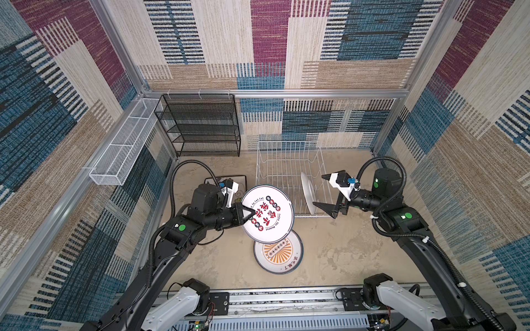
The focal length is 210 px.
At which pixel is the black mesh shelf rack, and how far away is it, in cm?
(197, 125), 111.7 cm
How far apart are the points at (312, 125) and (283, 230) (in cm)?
65.7
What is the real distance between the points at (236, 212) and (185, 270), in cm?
41.9
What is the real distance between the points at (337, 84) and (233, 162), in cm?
65.9
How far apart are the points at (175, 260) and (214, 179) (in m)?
0.248
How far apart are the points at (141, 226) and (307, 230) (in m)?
0.739
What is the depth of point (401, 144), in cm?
103.6
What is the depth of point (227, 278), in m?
0.803
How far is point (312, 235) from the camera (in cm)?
91.9
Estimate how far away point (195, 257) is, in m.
0.854
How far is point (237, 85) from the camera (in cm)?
94.8
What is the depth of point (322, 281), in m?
0.795
